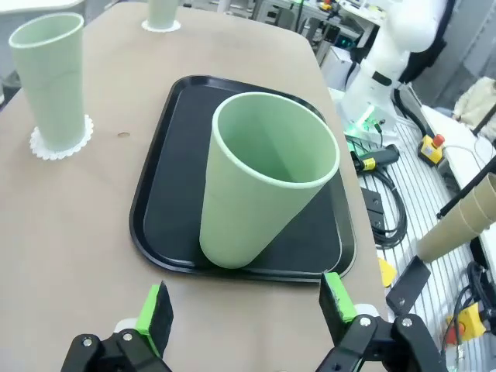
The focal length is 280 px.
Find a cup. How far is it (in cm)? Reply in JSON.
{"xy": [274, 153], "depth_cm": 23.5}
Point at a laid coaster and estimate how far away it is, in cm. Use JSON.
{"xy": [36, 143], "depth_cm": 30.3}
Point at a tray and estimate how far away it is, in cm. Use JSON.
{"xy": [315, 243], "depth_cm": 32.5}
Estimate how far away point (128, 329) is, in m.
0.10
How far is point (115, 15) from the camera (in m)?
0.58
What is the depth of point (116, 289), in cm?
23.7
